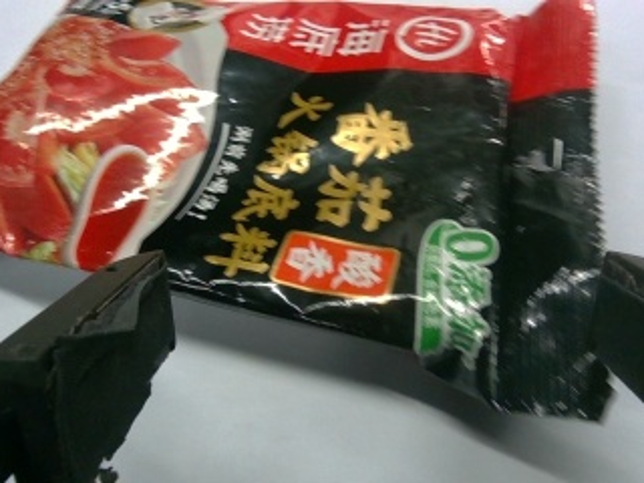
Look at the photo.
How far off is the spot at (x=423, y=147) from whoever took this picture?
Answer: Approximately 14.1 cm
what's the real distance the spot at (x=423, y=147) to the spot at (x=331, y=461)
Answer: Approximately 10.0 cm
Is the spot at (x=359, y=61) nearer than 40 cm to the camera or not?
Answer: Yes
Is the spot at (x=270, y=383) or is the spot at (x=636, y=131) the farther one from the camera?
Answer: The spot at (x=636, y=131)
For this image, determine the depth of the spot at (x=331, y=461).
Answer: Approximately 12.6 cm
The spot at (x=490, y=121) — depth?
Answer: Approximately 14.2 cm
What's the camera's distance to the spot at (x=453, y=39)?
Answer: Approximately 16.0 cm
